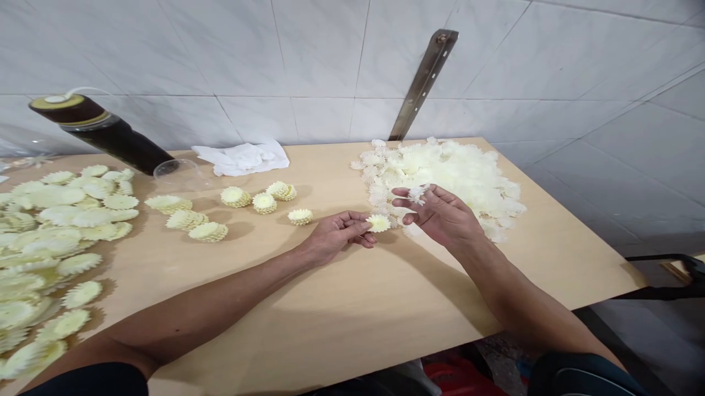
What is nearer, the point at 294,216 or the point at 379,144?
the point at 294,216

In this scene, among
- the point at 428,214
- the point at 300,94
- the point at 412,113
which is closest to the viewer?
the point at 428,214

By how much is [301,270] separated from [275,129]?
17.76 inches

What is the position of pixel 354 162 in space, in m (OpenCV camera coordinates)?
(0.020, -0.130, 0.474)

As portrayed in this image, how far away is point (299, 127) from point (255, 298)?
49.4 cm

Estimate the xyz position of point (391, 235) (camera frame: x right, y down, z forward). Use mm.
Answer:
(91, 101, 359)

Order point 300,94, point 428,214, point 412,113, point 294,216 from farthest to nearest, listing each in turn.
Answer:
point 412,113 > point 300,94 > point 294,216 > point 428,214

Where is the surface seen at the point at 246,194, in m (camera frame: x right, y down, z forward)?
(-0.212, -0.011, 0.365)

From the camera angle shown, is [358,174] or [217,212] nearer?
[217,212]

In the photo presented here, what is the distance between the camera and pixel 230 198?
0.333 meters

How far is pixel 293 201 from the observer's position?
385 millimetres

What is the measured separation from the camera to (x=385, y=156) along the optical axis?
0.475m

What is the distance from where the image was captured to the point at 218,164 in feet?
1.368

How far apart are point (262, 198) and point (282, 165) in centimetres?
15.5

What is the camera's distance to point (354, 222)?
0.324 meters

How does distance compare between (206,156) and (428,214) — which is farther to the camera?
(206,156)

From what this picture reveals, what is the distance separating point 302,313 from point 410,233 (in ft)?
0.855

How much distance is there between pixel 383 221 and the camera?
11.89 inches

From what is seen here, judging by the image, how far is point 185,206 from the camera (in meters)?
0.340

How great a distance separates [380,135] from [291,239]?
0.481 metres

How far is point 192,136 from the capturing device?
1.436 feet

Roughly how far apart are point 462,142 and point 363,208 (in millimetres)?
430

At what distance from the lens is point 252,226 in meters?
0.345
